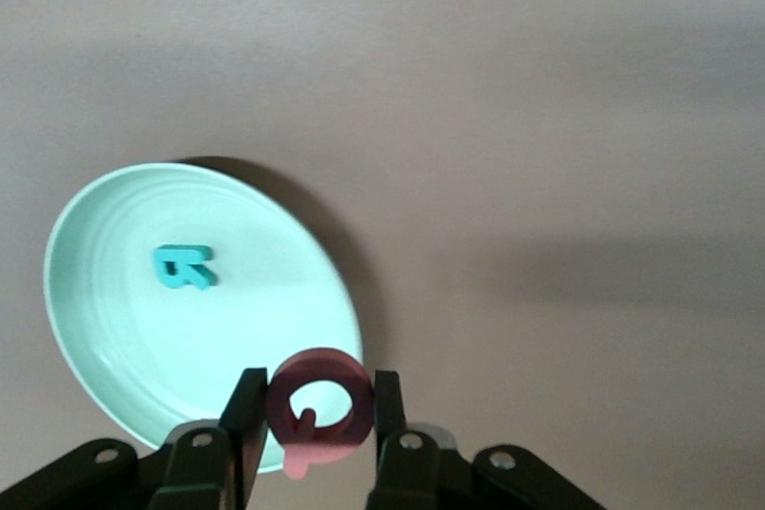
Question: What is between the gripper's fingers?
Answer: It is a dark red letter Q.

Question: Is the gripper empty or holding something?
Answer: The gripper is holding something.

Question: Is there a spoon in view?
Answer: No, there isn't.

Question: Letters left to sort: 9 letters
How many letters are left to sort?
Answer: There are 9 letters left to sort.

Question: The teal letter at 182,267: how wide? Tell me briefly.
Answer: It measures about 0.032 m.

